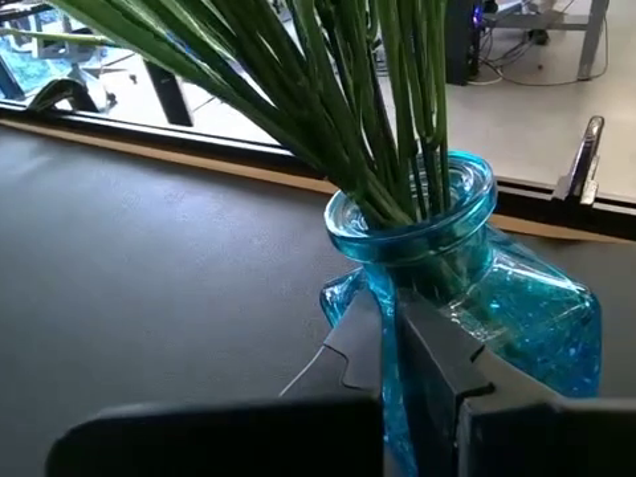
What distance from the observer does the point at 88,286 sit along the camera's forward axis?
0.291 m

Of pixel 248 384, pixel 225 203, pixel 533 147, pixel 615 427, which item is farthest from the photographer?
pixel 533 147

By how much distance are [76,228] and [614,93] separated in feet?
9.709

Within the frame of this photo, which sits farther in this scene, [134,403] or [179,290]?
[179,290]

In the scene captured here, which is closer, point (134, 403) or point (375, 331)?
point (375, 331)

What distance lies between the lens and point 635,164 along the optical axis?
1.871 m

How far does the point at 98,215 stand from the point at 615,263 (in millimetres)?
364

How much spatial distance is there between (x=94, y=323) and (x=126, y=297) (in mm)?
23

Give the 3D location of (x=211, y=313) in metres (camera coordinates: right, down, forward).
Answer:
(-0.061, 0.043, 0.256)

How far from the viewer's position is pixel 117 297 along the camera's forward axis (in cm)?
27.9

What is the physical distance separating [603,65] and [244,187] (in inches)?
127.68

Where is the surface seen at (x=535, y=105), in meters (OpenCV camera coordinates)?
(1.282, -0.785, 2.401)

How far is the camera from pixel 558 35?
10.332 feet

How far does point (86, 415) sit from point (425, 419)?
20.1cm

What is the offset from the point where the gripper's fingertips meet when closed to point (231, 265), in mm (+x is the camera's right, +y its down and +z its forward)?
(-77, -1, 178)

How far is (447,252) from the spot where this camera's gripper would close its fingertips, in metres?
0.020

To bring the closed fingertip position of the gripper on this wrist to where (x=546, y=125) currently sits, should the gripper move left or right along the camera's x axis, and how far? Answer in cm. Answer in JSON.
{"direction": "right", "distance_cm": 122.6}

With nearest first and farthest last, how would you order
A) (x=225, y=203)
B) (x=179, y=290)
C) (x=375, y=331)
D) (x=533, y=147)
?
(x=375, y=331)
(x=179, y=290)
(x=225, y=203)
(x=533, y=147)

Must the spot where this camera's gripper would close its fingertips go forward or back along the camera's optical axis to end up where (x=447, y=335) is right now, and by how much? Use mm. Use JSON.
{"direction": "back", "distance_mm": 30}

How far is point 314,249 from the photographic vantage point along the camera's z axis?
0.934 feet

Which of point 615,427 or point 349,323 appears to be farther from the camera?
point 349,323

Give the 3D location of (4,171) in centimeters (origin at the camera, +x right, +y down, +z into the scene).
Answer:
(-29.0, -6.2, 43.1)

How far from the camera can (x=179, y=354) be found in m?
0.238

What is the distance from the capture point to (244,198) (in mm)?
343

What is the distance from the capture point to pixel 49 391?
0.765 ft

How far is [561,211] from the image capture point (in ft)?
0.909
